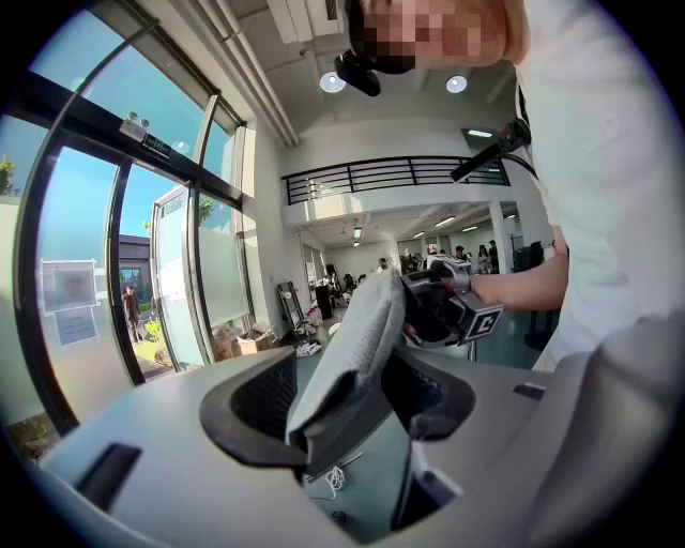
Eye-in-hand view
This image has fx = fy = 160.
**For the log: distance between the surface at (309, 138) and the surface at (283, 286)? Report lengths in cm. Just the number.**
362.3

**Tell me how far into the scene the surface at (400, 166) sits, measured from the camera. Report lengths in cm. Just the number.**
317.0

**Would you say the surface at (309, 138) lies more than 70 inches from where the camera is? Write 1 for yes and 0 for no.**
1

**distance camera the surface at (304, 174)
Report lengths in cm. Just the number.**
346.9

